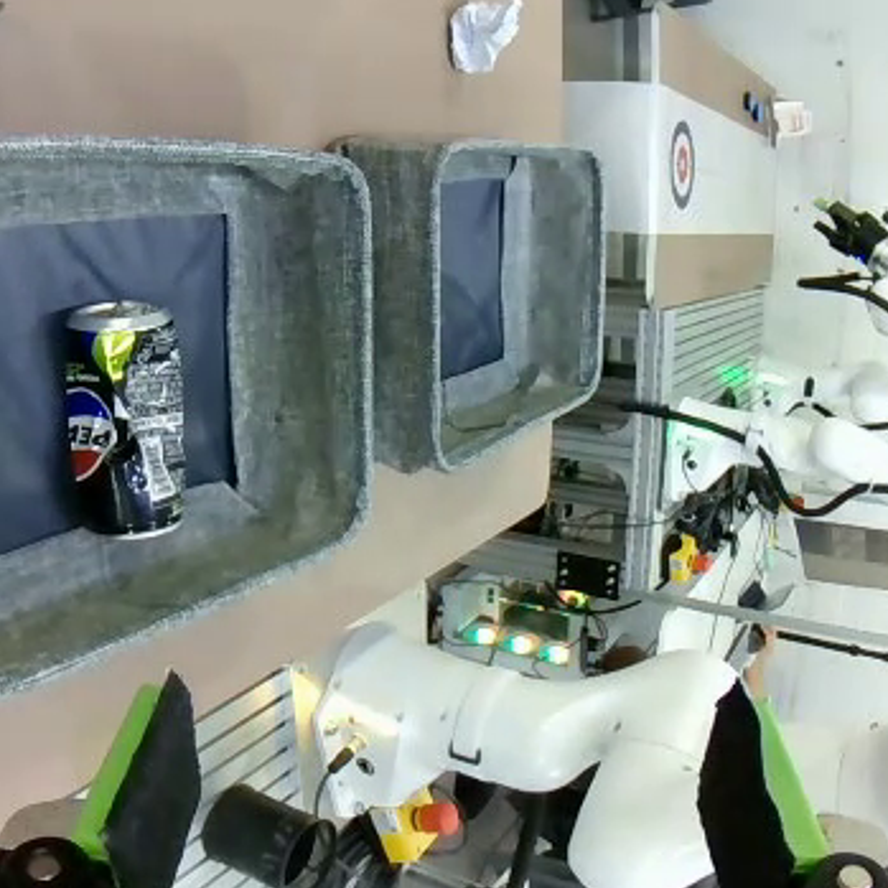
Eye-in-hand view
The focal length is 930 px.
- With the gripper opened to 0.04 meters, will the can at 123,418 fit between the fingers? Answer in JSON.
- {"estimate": false}
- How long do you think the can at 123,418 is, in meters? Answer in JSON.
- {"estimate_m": 0.114}
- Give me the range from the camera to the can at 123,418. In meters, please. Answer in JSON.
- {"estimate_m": 0.432}
